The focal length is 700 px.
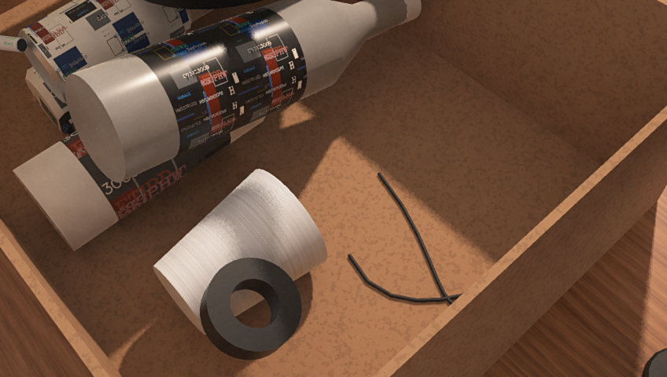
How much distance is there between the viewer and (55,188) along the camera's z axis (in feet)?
1.655

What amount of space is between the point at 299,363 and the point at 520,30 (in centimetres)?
30.9

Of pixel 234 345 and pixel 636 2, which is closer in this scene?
pixel 234 345

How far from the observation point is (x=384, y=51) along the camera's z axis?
2.190 feet

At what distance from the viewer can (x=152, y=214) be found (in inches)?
22.58

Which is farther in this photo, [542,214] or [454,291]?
[542,214]

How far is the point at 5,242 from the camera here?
1.201ft

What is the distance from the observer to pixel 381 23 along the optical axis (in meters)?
0.581

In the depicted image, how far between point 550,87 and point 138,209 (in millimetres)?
351

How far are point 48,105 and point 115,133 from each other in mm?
189

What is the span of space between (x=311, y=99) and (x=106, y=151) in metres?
0.228

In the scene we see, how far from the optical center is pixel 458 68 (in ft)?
2.127

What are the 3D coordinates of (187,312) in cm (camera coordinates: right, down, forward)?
(-10.0, 8.5, 48.3)

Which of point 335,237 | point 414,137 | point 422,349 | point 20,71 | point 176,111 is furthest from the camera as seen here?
point 20,71

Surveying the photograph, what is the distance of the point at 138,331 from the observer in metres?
0.515

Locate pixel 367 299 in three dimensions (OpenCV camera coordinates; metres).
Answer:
(0.025, 0.082, 0.519)

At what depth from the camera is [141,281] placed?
538 millimetres

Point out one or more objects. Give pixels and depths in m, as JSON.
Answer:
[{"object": "can", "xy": [97, 35], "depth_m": 0.530}, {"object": "bottle", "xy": [218, 78], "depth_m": 0.467}]
